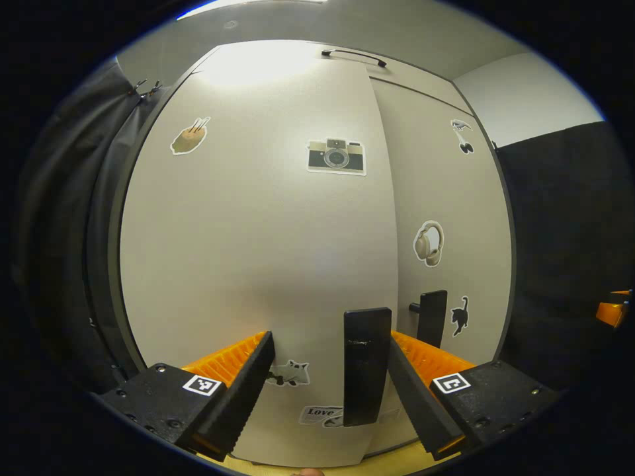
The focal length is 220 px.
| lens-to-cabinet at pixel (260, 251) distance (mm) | 137 |
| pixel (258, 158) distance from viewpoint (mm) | 148 |
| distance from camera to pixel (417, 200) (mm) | 199 |
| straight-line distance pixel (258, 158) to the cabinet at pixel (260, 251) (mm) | 80 |
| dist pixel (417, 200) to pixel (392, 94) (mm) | 192 |
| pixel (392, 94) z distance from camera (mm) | 224 |
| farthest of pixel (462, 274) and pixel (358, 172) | pixel (462, 274) |
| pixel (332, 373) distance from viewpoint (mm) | 126 |
